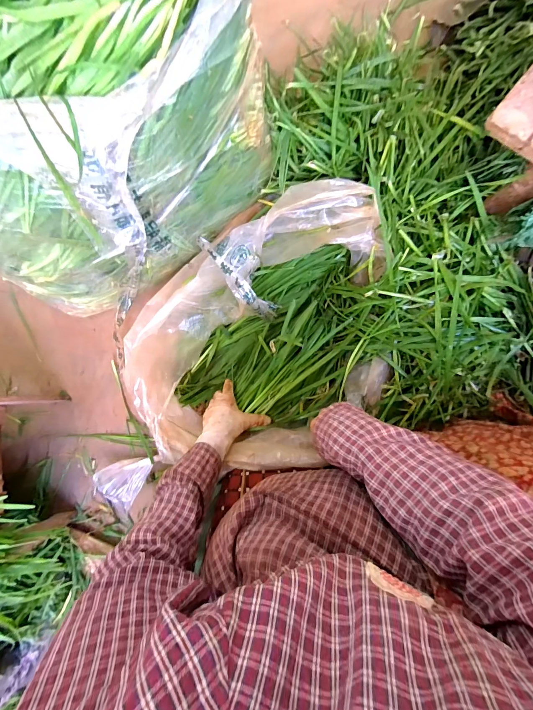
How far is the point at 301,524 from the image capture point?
1.155 feet

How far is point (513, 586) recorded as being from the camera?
8.68 inches

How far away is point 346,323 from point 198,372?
1.071 ft

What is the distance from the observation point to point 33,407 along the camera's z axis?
0.720m

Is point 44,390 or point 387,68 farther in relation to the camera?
point 44,390

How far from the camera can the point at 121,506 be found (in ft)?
2.214

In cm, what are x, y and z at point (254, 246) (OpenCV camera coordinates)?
(-2.2, -19.5, 55.0)

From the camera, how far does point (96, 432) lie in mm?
704

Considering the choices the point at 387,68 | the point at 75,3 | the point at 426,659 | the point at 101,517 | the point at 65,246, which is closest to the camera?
the point at 426,659

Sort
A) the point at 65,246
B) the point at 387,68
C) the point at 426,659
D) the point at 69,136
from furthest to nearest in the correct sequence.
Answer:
the point at 387,68 → the point at 65,246 → the point at 69,136 → the point at 426,659

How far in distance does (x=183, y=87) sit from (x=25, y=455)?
80.1cm

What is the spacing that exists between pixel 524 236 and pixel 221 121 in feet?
1.521

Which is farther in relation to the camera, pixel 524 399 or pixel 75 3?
pixel 524 399

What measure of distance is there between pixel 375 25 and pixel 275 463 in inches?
29.88

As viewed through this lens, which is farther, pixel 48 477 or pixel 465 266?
pixel 48 477

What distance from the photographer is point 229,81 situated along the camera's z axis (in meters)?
0.343

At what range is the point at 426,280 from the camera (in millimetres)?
517

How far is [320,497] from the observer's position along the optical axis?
1.156 feet

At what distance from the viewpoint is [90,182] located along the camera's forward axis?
0.326 m

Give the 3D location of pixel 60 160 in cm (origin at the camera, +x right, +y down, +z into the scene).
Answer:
(-20.8, -19.6, 30.8)

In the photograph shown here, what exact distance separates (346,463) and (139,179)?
16.19 inches

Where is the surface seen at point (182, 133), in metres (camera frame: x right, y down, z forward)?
(-0.095, -0.249, 0.342)

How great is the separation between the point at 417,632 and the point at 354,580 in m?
0.048
